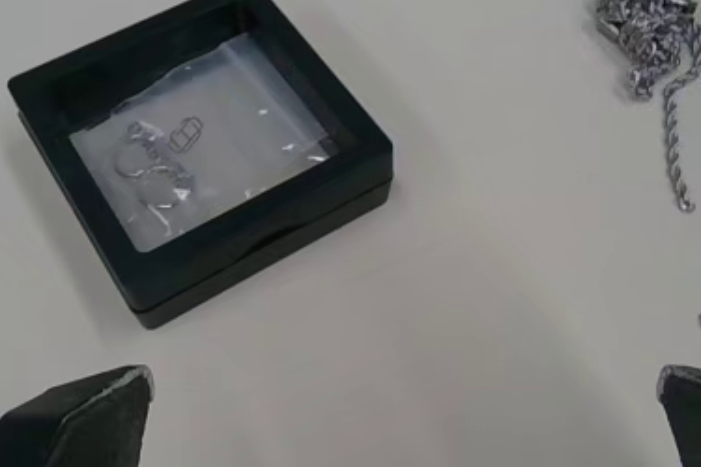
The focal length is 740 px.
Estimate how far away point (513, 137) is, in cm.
19.5
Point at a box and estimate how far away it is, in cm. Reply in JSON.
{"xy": [199, 137], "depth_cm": 19.3}
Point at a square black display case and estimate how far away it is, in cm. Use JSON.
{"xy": [70, 94], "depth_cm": 18.7}
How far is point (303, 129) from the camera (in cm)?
19.1
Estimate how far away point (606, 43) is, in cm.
20.6
